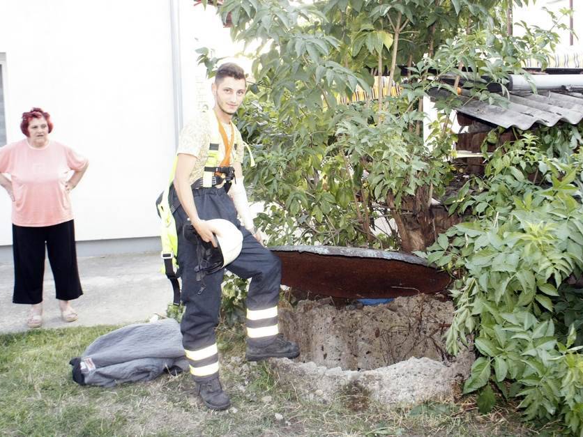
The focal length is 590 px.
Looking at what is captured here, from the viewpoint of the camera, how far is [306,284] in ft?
13.8

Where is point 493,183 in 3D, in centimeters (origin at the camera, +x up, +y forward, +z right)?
(21, 348, 120)

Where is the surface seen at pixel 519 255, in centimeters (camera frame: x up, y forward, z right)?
(-18, 280, 109)

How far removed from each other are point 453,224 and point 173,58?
198 inches

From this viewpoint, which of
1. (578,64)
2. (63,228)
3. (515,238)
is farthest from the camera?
(578,64)

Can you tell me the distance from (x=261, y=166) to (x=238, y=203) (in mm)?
450

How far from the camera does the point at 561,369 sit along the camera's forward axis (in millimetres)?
2752

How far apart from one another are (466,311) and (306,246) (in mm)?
1043

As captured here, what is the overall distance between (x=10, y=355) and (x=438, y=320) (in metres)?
3.17

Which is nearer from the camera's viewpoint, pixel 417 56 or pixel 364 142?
pixel 364 142

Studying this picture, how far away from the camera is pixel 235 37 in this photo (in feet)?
11.9

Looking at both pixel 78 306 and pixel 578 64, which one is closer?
pixel 78 306

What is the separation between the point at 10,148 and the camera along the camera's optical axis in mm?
5073

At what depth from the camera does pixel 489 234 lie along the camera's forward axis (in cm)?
297

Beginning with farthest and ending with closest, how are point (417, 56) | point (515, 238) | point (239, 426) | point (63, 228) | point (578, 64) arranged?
1. point (578, 64)
2. point (63, 228)
3. point (417, 56)
4. point (239, 426)
5. point (515, 238)

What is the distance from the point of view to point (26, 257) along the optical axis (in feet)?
16.6

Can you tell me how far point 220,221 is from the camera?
3.39 m

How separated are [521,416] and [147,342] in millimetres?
2518

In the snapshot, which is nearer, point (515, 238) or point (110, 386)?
point (515, 238)

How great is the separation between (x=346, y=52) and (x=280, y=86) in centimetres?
70

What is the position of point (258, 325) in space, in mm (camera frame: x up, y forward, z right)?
(-674, 3721, -208)

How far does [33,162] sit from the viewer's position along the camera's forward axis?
5065 mm

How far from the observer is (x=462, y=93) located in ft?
13.3
